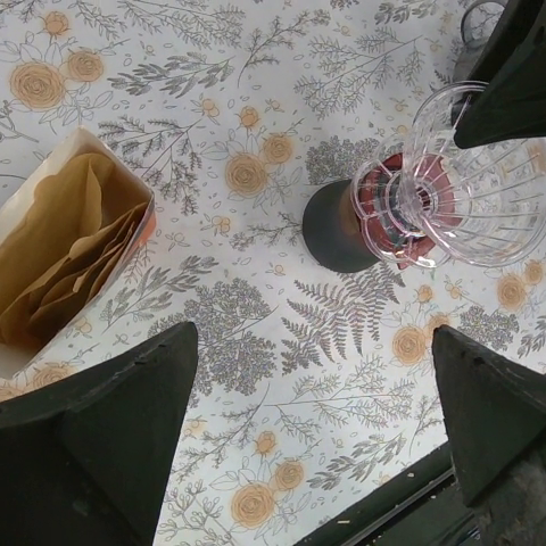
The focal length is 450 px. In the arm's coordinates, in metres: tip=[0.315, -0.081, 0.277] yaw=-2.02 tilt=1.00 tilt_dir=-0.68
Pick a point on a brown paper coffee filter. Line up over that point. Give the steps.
Brown paper coffee filter: pixel (64, 215)
Going straight down, the gripper lands at: (218, 324)
Gap right in the image ≈ -0.109 m
Gap up in the image ≈ 0.068 m
Image right, in the arm's axes = (cos(yaw), sin(yaw)) = (cos(-2.02), sin(-2.02)) = (-0.434, -0.901)
Image up, in the arm's axes = (-sin(yaw), cos(yaw)) = (0.901, -0.434)
Move = gap right × image right + gap up × image up = -0.109 × (-0.434, -0.901) + 0.068 × (0.901, -0.434) = (0.109, 0.069) m
Goal = tip + move = (0.315, -0.081) + (0.109, 0.069) = (0.424, -0.012) m
Distance to move = √(0.109² + 0.069²) = 0.129 m
Already lined up (within 0.02 m)? 0.129 ≥ 0.02, so no
